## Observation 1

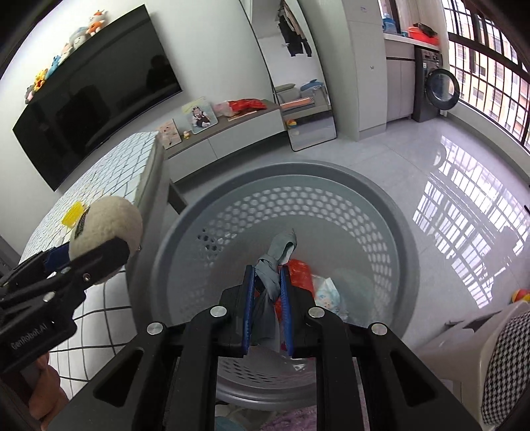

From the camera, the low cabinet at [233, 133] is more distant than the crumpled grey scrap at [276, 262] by 113.2 cm.
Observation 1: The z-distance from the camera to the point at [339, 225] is 26.8 cm.
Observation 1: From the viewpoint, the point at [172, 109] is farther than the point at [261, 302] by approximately 107.1 cm.
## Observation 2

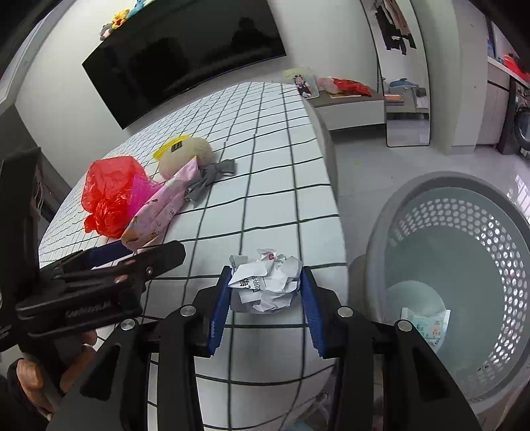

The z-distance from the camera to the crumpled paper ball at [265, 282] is 10.4 cm.
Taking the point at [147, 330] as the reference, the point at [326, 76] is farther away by 101.8 cm.
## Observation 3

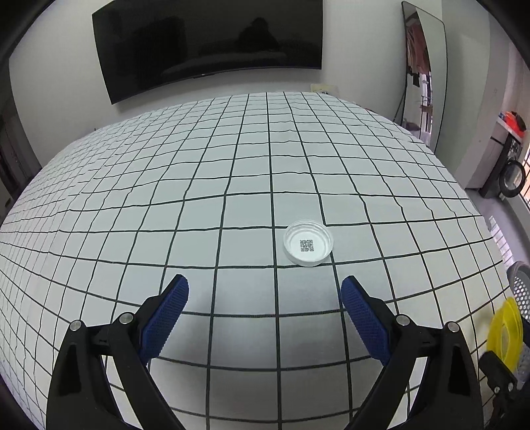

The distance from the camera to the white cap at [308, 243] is 16.5 cm.
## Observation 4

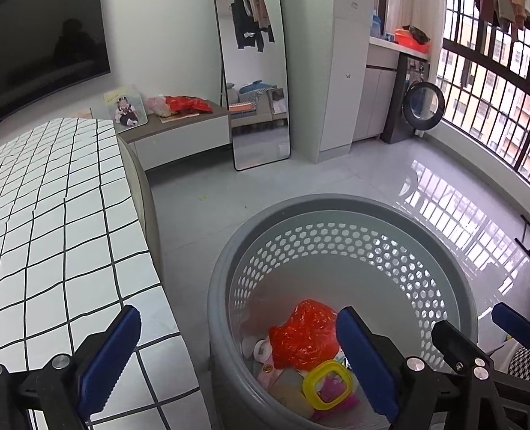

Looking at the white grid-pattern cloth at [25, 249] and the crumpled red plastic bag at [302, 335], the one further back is the crumpled red plastic bag.
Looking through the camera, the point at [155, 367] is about 12.6 cm away.
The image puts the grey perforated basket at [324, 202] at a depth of 29.8 cm.
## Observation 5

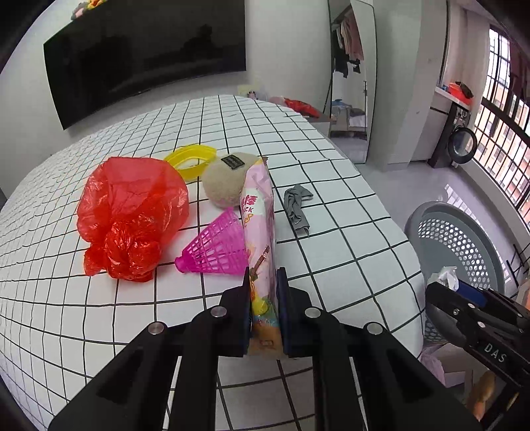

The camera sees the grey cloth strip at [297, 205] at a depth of 21.4 cm.
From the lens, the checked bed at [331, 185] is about 24.6 cm away.
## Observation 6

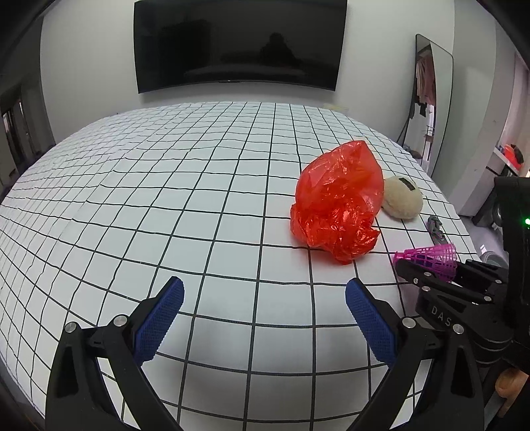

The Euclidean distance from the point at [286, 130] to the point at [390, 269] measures 34.9 cm.
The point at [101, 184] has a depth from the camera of 25.2 cm.
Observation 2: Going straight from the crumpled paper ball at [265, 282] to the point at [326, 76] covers 150.6 cm.
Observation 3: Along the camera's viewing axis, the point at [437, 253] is 14.7 cm out.
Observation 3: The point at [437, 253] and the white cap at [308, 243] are 13.7 cm apart.
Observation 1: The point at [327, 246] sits 30.3 cm from the camera.
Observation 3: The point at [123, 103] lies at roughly 101.1 cm from the camera.
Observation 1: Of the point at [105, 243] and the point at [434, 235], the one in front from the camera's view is the point at [105, 243].
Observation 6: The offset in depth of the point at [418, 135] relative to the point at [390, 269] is 204.7 cm.
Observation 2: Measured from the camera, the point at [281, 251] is 14.6 cm away.
